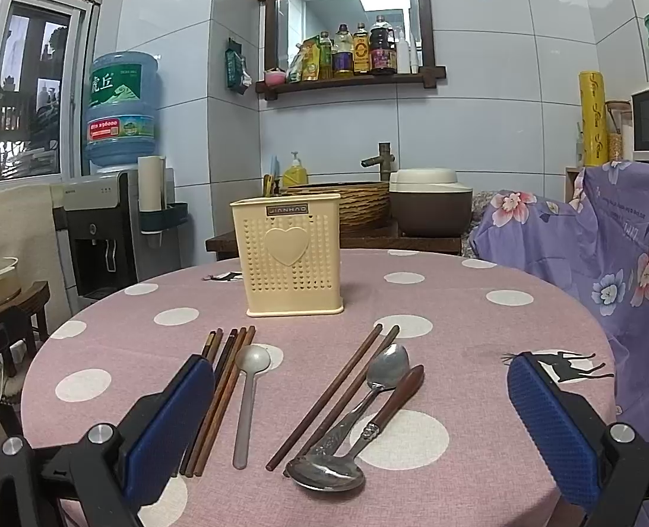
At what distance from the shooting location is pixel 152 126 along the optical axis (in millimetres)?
1106

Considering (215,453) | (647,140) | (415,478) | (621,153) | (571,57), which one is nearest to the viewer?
(415,478)

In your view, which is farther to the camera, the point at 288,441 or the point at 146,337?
the point at 146,337

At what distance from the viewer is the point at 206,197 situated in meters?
1.191

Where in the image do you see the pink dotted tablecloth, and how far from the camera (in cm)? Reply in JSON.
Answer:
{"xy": [478, 509], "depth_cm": 16.3}

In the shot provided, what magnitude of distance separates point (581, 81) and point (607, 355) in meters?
1.165

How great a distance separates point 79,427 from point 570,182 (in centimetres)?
157.2

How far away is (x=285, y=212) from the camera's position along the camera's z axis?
454mm

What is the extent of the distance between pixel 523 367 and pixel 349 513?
149mm

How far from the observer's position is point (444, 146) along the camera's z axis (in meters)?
1.320

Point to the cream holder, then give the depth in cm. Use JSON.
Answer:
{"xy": [294, 255], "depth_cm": 47.0}

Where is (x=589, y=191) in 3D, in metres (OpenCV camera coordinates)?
(0.879, -0.236, 0.970)

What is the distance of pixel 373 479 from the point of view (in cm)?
20.3

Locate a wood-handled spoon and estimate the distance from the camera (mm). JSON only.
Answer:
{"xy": [332, 474], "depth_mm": 189}

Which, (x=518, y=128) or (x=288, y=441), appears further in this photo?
(x=518, y=128)

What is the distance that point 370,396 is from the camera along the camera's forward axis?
29.5 cm

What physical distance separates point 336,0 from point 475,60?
25.50 inches

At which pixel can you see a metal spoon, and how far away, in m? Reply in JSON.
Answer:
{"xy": [359, 412], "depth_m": 0.276}

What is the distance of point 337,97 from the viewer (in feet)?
4.526

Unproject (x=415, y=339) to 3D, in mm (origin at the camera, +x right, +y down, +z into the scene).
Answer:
(101, 86, 396)

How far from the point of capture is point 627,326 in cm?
63.4

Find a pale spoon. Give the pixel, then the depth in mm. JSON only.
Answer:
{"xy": [249, 391], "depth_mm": 314}
